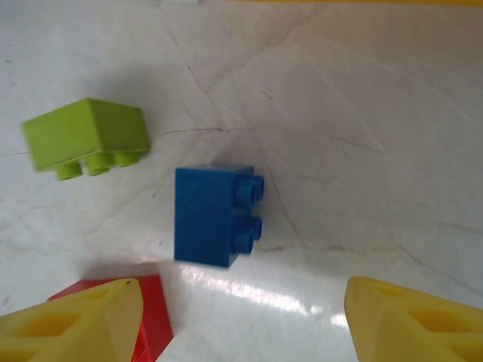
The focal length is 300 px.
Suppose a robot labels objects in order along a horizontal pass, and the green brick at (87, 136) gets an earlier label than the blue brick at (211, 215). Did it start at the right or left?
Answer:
left
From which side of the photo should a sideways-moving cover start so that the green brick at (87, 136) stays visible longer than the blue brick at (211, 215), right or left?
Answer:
right
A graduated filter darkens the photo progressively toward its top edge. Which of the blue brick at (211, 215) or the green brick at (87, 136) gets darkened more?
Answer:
the green brick
